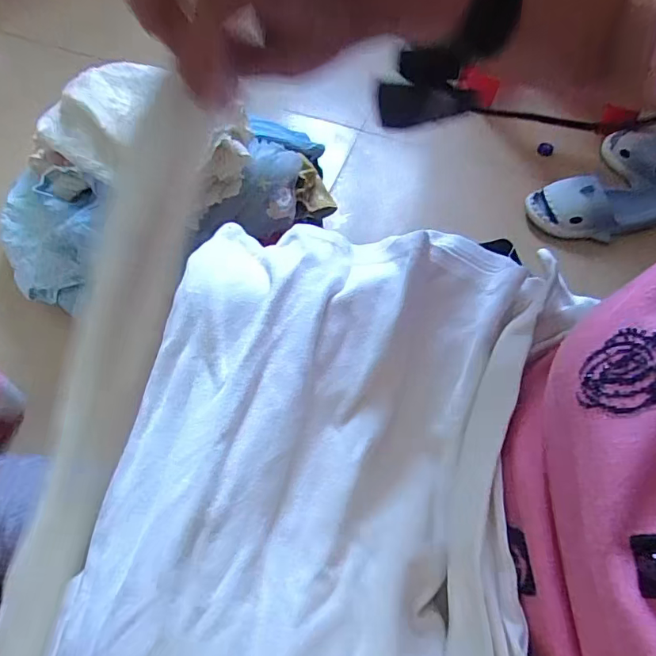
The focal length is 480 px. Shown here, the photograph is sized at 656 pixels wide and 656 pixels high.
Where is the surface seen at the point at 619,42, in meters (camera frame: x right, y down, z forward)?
(0.174, -0.171, 0.288)

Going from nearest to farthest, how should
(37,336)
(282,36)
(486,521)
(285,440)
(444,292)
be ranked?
(282,36), (486,521), (285,440), (444,292), (37,336)

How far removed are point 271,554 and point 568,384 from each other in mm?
171

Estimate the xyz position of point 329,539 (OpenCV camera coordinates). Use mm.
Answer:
(0, 117, 265)

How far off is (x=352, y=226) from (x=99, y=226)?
450 mm

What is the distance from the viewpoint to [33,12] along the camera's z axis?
3.507 ft

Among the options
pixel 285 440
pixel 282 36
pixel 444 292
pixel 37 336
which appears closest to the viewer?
pixel 282 36

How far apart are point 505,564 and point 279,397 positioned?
0.144 metres

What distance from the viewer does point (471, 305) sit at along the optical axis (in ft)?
1.117

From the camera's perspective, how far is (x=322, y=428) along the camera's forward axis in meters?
0.294

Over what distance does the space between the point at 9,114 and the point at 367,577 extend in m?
1.185

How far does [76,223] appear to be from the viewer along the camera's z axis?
0.648m

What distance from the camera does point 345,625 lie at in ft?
0.790

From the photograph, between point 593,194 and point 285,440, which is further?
point 593,194

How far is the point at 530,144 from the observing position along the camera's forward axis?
40.29 inches

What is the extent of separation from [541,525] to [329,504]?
0.362 feet

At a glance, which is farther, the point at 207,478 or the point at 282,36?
the point at 207,478

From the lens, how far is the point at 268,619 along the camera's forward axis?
23.4 centimetres

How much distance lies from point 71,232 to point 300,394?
531 millimetres

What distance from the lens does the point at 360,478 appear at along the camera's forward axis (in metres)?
0.286

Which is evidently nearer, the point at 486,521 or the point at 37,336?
the point at 486,521

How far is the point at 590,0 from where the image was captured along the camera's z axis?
0.270 m

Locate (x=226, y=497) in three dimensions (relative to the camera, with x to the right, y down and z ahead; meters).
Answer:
(-0.054, 0.090, 0.254)
